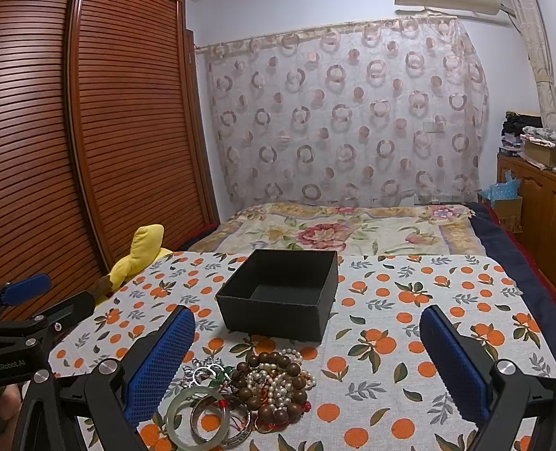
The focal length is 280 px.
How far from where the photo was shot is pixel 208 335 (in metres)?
0.339

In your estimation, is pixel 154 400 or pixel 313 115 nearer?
pixel 154 400

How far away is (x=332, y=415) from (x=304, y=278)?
0.227 m

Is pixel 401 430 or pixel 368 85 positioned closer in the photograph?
pixel 401 430

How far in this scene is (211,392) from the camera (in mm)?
242

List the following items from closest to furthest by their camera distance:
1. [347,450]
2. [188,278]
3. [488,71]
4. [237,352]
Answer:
[347,450] < [237,352] < [188,278] < [488,71]

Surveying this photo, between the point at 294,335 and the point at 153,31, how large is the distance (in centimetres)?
142.4

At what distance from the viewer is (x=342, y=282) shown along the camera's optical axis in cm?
41.0

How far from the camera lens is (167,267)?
550mm

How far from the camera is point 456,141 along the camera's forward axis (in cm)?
174.3

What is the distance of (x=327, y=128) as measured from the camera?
2080 mm

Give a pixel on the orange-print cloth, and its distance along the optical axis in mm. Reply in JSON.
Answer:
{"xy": [398, 378], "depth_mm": 227}

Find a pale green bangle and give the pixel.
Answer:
(174, 421)

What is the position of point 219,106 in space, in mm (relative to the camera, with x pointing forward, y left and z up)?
(2268, 542, 1059)

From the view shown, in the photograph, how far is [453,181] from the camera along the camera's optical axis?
6.095ft

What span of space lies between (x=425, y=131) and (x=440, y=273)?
6.147 feet

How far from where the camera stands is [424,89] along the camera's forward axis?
1.708m

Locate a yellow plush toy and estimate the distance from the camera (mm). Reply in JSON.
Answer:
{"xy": [138, 257], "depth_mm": 697}

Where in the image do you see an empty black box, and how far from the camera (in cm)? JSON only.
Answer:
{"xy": [280, 293], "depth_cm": 40.6}

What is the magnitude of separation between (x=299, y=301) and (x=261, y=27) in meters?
2.381

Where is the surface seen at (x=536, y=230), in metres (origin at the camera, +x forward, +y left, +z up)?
(1.134, -1.576, -0.017)
